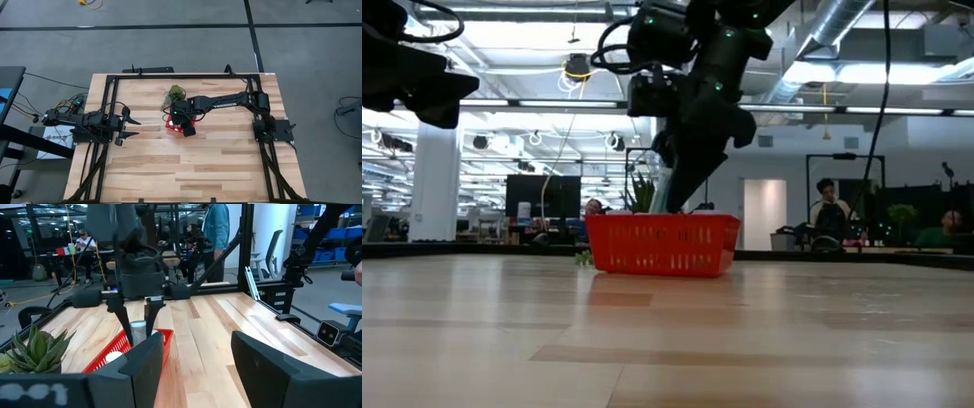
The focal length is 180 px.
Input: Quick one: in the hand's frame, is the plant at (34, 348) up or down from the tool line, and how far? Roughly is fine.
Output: down 4 in
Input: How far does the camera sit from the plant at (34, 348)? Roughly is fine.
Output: around 11 in
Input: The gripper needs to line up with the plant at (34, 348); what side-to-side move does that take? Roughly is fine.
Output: left 9 in
